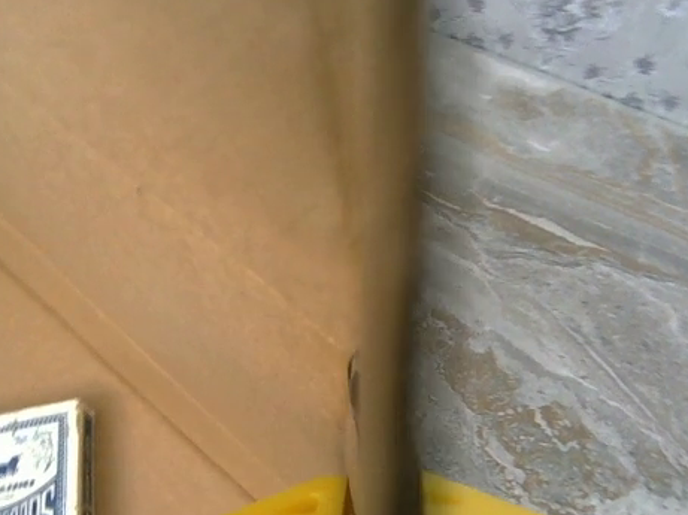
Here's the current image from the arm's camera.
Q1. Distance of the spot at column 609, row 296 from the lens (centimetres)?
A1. About 29.6 cm

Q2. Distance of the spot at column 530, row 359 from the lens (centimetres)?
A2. About 27.9 cm

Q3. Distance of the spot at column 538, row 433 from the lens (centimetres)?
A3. About 26.0 cm

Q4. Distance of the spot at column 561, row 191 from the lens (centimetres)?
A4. About 33.2 cm

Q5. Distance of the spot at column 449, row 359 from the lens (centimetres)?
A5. About 28.0 cm

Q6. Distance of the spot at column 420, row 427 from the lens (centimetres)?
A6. About 26.3 cm

